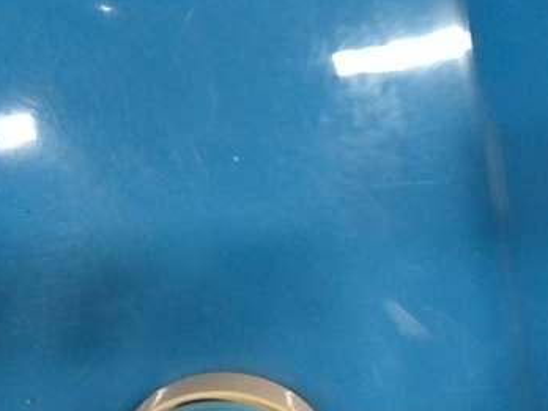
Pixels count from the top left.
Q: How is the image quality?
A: The image is somewhat soft and grainy, with bright glare spots from overhead lights.
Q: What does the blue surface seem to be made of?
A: Shiny plastic, by the look of it.
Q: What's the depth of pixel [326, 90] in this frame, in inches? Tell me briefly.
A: The distance between the lens and pixel [326, 90] is 6.3 inches.
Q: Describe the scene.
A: A smooth, glossy blue surface fills most of the view, with faint scratches and bright reflections on it. Part of a beige, ring-shaped object shows at the bottom edge. A soft vertical edge or crease runs down the right side.
